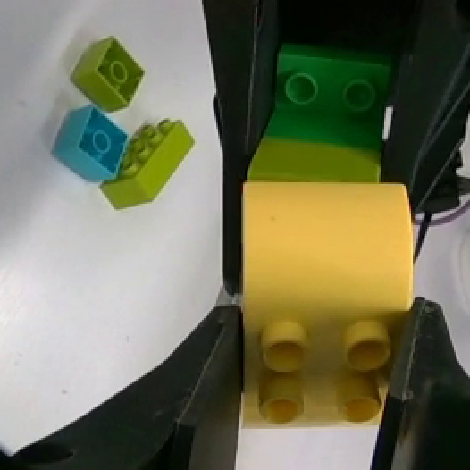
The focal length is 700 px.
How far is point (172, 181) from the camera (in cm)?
48.8
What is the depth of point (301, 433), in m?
0.576
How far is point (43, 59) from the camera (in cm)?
40.6
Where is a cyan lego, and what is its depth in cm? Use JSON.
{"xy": [90, 145], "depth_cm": 40.2}
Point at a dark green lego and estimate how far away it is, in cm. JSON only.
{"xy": [331, 92], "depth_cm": 19.4}
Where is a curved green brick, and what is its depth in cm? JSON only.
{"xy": [158, 149], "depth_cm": 43.4}
